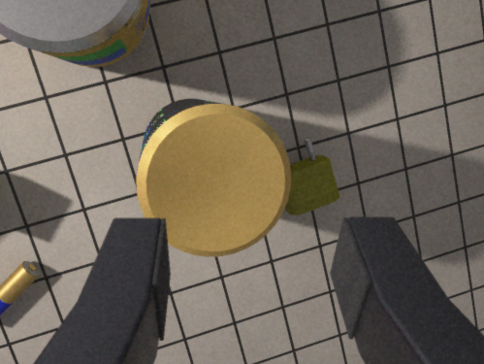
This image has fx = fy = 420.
farther from lens, the can near (x=213, y=176) or the charger near (x=311, y=183): The charger.
nearest pick (the battery near (x=5, y=295), the surface at (x=237, y=222)): The surface at (x=237, y=222).
foreground pick, the surface at (x=206, y=226) vs the surface at (x=150, y=113): The surface at (x=206, y=226).
estimated depth of the surface at (x=111, y=112): 27.3 cm.
depth order the surface at (x=194, y=55) vs the surface at (x=275, y=252) - farther: The surface at (x=275, y=252).
